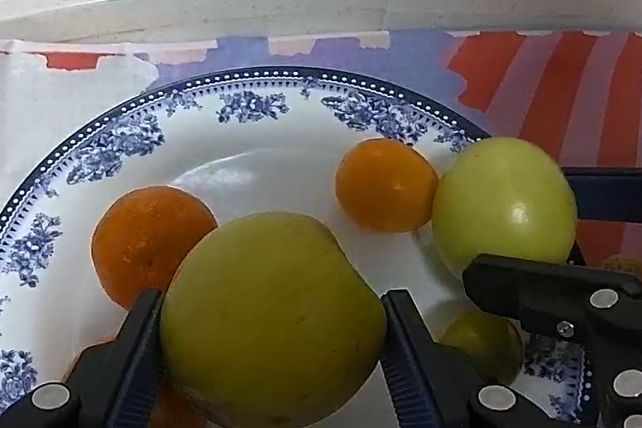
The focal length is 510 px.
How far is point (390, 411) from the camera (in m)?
0.14
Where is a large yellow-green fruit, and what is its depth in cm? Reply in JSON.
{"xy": [271, 328], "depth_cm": 8.9}
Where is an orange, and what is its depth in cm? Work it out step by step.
Pixel: (382, 182)
Endpoints: (376, 230), (393, 140)
Span in pixels = √((393 − 376)² + (230 − 140)²) = 92 px
Physical span ≈ 3.2 cm
Depth = focal length × physical span / span in pixels = 510 × 3.2 / 92 = 17.7 cm
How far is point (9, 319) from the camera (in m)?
0.15
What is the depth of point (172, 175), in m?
0.20
